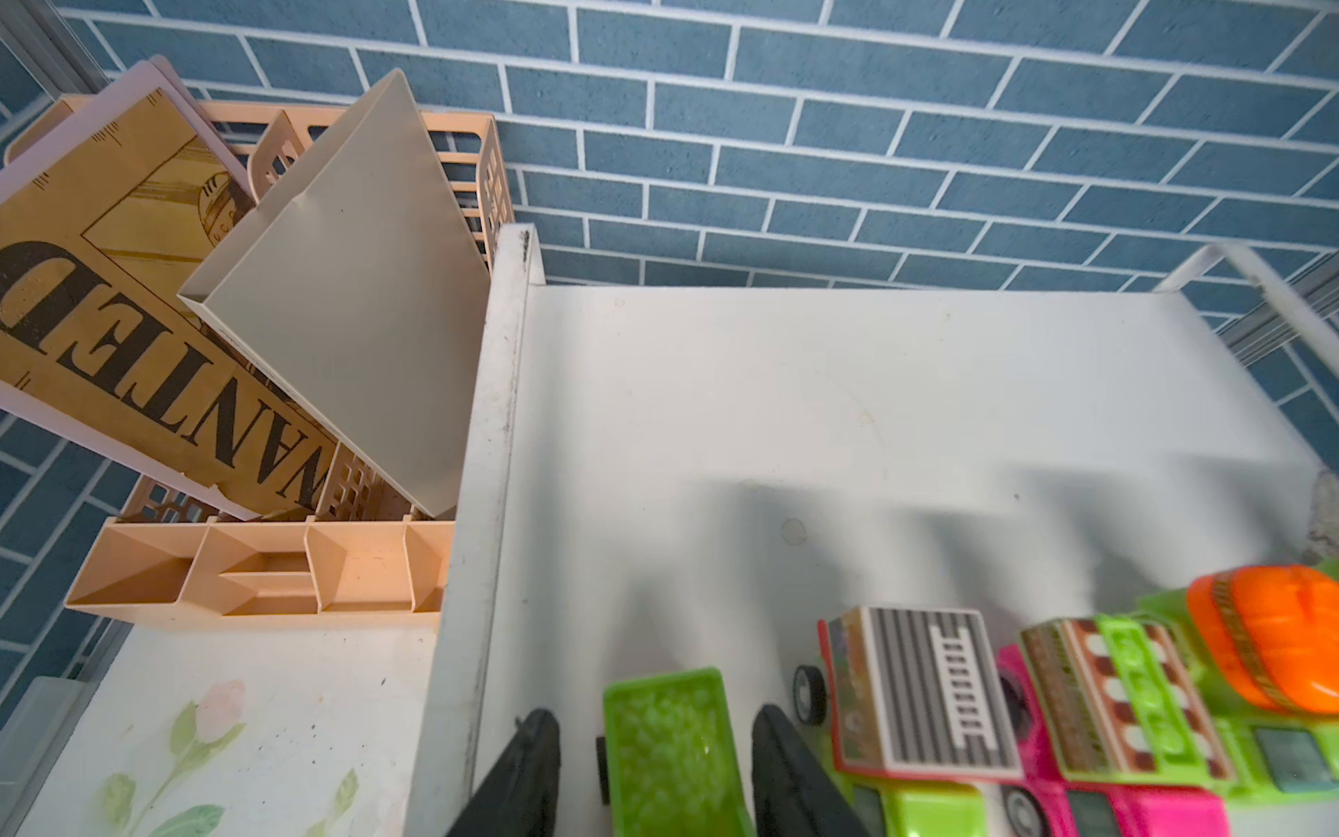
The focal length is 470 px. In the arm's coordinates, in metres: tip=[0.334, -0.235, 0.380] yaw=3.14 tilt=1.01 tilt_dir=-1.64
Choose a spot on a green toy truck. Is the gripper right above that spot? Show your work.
Green toy truck: at (669, 752)
Where the gripper would land: (654, 714)
Error right in the picture ≈ 0.003 m
Error up in the picture ≈ -0.006 m
Picture right, in the arm's axes = (cos(yaw), sin(yaw)) = (cos(3.14), sin(3.14)) = (-1.000, 0.002)
Picture up, in the arm's axes = (-sin(yaw), cos(yaw)) = (-0.002, -1.000)
Move = error right * picture right + error up * picture up = 0.003 * (-1.000, 0.002) + (-0.006) * (-0.002, -1.000) = (-0.003, 0.006) m
Goal = tip + move = (0.334, -0.235) + (-0.003, 0.006) = (0.331, -0.229) m
Length of the move = sqrt((-0.003)^2 + 0.006^2) = 0.007 m
Lined up (within 0.02 m)? 0.007 < 0.02, so yes
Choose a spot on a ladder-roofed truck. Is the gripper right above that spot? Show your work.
Ladder-roofed truck: at (917, 696)
Where the gripper would land: (654, 714)
Error right in the picture ≈ 0.050 m
Error up in the picture ≈ 0.003 m
Picture right, in the arm's axes = (cos(yaw), sin(yaw)) = (cos(3.14), sin(3.14)) = (-1.000, 0.002)
Picture up, in the arm's axes = (-sin(yaw), cos(yaw)) = (-0.002, -1.000)
Move = error right * picture right + error up * picture up = 0.050 * (-1.000, 0.002) + 0.003 * (-0.002, -1.000) = (-0.050, -0.003) m
Goal = tip + move = (0.334, -0.235) + (-0.050, -0.003) = (0.284, -0.238) m
Length of the move = sqrt((-0.050)^2 + (-0.003)^2) = 0.050 m
Lined up (within 0.02 m)? 0.050 >= 0.02, so no
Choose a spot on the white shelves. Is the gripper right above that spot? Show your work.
White shelves: at (798, 400)
Where the gripper would land: (654, 714)
Error right in the picture ≈ 0.055 m
Error up in the picture ≈ 0.096 m
Picture right, in the arm's axes = (cos(yaw), sin(yaw)) = (cos(3.14), sin(3.14)) = (-1.000, 0.002)
Picture up, in the arm's axes = (-sin(yaw), cos(yaw)) = (-0.002, -1.000)
Move = error right * picture right + error up * picture up = 0.055 * (-1.000, 0.002) + 0.096 * (-0.002, -1.000) = (-0.055, -0.096) m
Goal = tip + move = (0.334, -0.235) + (-0.055, -0.096) = (0.279, -0.331) m
Length of the move = sqrt((-0.055)^2 + (-0.096)^2) = 0.111 m
Lined up (within 0.02 m)? 0.111 >= 0.02, so no
